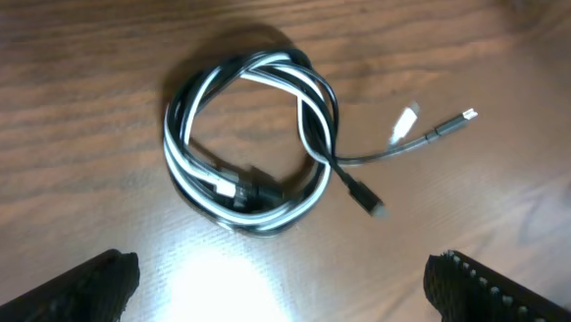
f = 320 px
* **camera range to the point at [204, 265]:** 22.0 centimetres
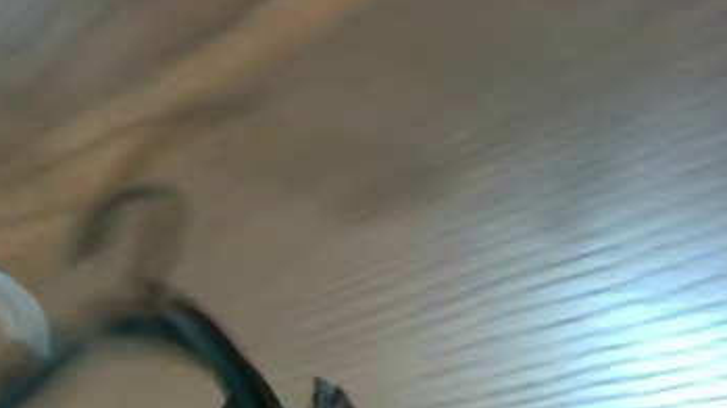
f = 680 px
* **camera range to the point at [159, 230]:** 26.8 centimetres
